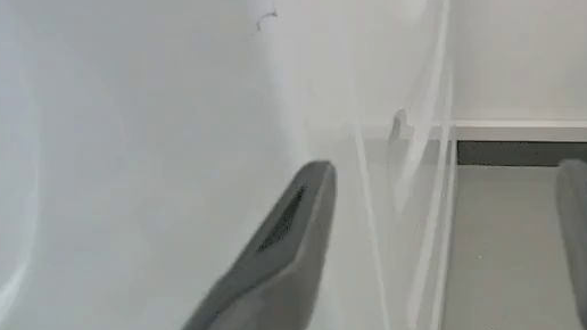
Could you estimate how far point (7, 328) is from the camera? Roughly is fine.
256 millimetres
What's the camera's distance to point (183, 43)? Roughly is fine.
149 millimetres
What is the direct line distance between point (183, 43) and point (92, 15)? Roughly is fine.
23 millimetres
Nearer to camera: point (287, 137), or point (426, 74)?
point (287, 137)
